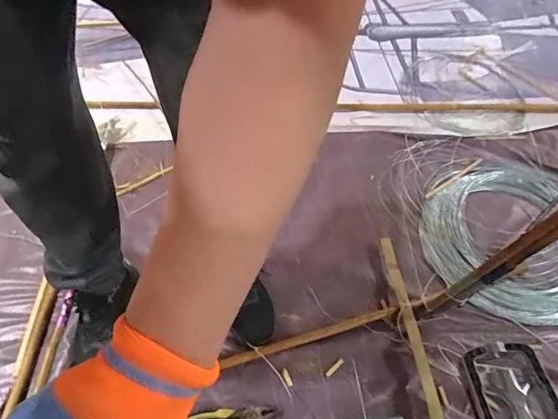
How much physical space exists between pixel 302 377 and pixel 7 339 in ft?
1.987

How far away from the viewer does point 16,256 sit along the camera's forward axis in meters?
0.955

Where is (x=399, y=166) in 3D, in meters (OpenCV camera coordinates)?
(0.335, -0.117, 1.239)

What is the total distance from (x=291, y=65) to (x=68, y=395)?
0.697 feet

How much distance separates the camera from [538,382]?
388mm

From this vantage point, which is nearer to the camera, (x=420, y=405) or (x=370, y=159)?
(x=420, y=405)

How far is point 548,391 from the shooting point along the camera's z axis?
384 millimetres

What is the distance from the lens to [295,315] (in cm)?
91.9

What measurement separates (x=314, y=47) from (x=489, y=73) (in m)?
1.603

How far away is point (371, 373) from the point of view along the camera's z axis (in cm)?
83.8

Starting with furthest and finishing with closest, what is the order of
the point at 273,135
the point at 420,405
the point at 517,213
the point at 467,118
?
the point at 467,118
the point at 517,213
the point at 420,405
the point at 273,135

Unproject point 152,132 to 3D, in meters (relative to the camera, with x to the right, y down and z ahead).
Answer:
(-0.381, -0.228, 1.285)

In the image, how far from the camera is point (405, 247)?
1055 millimetres

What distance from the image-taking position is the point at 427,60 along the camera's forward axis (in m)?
1.593

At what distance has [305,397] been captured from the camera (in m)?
0.818

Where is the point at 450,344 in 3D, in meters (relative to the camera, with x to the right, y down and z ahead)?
(0.357, 0.282, 0.894)

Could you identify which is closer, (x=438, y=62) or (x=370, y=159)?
(x=370, y=159)

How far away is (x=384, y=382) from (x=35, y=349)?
0.691 metres

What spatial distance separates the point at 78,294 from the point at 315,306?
489 millimetres

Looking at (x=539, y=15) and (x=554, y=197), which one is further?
(x=539, y=15)

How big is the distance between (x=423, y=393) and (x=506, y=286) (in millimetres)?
386

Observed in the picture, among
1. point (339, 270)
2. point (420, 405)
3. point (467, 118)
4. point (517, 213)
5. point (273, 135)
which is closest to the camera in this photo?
point (273, 135)

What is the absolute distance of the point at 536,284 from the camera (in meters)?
1.072
